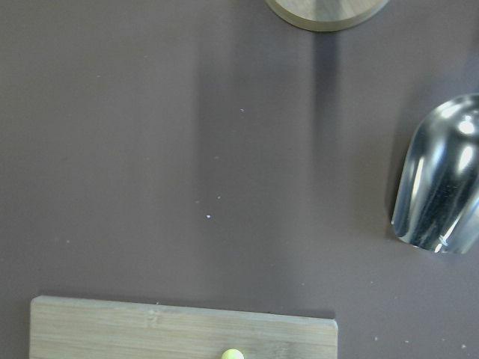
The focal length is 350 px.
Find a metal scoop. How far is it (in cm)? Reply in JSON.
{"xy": [436, 209], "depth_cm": 31.8}
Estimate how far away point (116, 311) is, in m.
0.37
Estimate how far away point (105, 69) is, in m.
0.39
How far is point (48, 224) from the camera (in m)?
0.40
